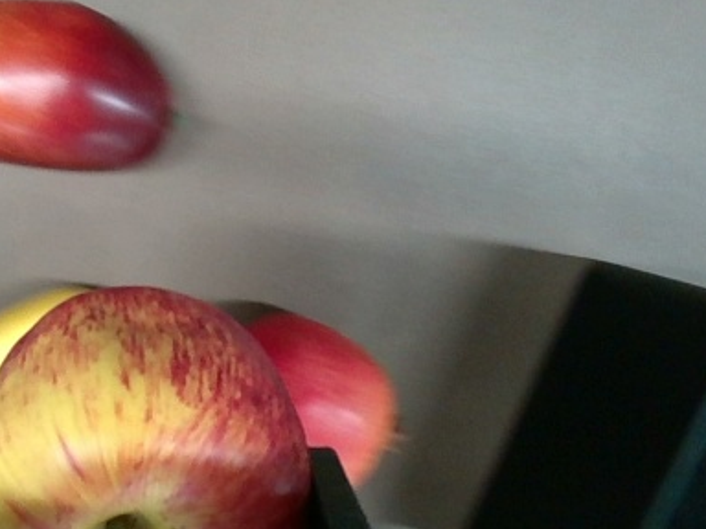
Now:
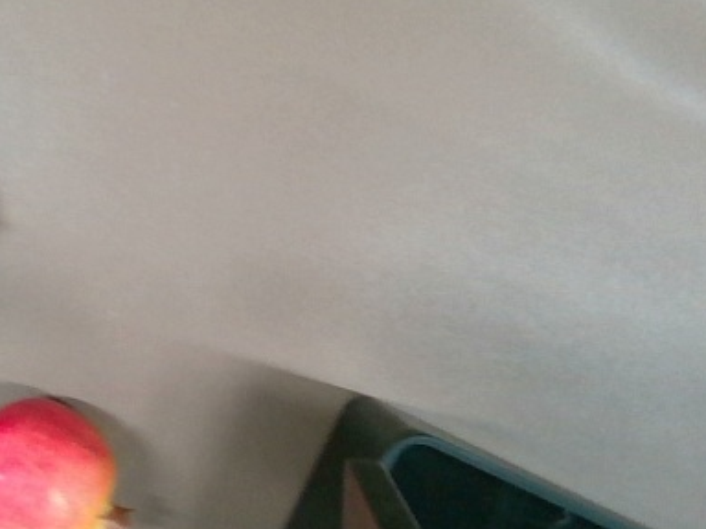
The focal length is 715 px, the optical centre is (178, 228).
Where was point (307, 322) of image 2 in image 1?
[542, 192]
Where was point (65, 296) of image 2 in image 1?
[283, 198]
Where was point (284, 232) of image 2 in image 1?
[517, 97]
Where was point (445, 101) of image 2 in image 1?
out of view
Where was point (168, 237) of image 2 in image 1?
[392, 118]
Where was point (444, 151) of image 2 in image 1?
out of view
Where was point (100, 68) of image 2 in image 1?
out of view
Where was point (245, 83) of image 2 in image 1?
out of view
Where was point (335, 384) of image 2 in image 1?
[570, 254]
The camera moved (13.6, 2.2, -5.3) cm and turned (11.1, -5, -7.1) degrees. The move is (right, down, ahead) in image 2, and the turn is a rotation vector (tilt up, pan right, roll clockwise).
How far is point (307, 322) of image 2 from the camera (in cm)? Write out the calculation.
In image 1: (542, 192)
Lens distortion: small
With the camera's turn undone = (542, 192) rotated by (-11.1, 5, 7.1) degrees = (624, 385)
Disparity in x = 624 − 307 = 317 px
Pixels from centre = 624 − 178 = 446 px
Depth = (focal length × move right − pixels from centre × move ahead) ÷ disparity = (715 × 13.6 − 446 × (-5.3)) ÷ 317 = (9724 − (-2363.8)) ÷ 317 = 12087.8 ÷ 317 = 38.1 cm
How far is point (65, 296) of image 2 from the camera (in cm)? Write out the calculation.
In image 1: (283, 198)
Lens distortion: small
With the camera's turn undone = (283, 198) rotated by (-11.1, 5, 7.1) degrees = (344, 355)
Disparity in x = 344 − 65 = 279 px
Pixels from centre = 344 − 178 = 166 px
Depth = (focal length × move right − pixels from centre × move ahead) ÷ disparity = (715 × 13.6 − 166 × (-5.3)) ÷ 279 = (9724 − (-879.8)) ÷ 279 = 10603.8 ÷ 279 = 38.0 cm
